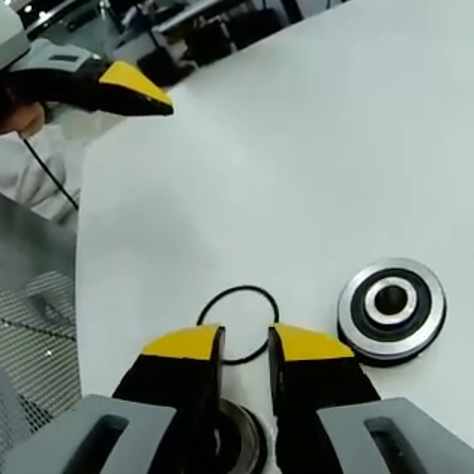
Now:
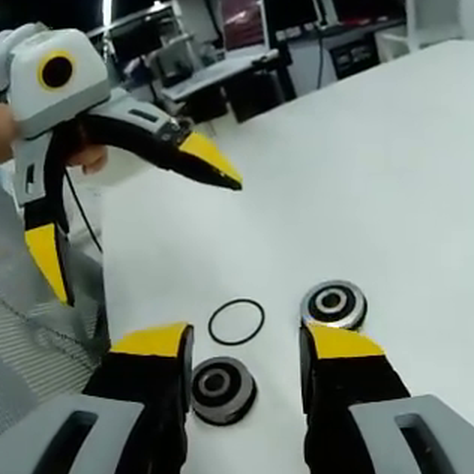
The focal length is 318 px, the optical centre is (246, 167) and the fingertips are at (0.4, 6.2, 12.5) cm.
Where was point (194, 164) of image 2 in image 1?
[120, 95]
